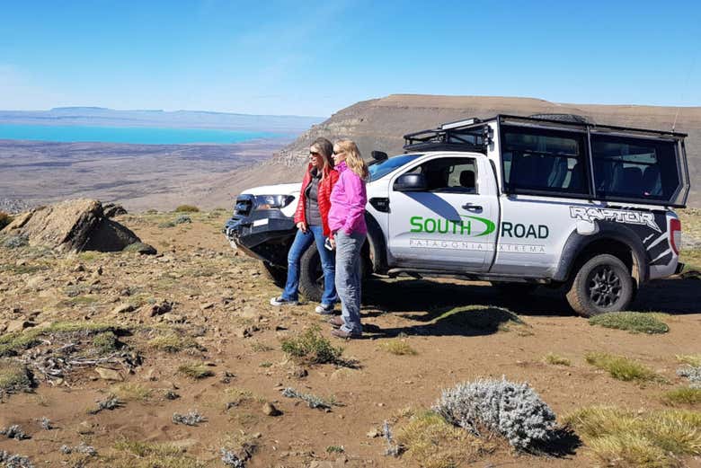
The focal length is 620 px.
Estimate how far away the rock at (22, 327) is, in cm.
661.1
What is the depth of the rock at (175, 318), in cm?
708.2
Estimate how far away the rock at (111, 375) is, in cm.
534.4
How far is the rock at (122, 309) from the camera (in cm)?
726.6
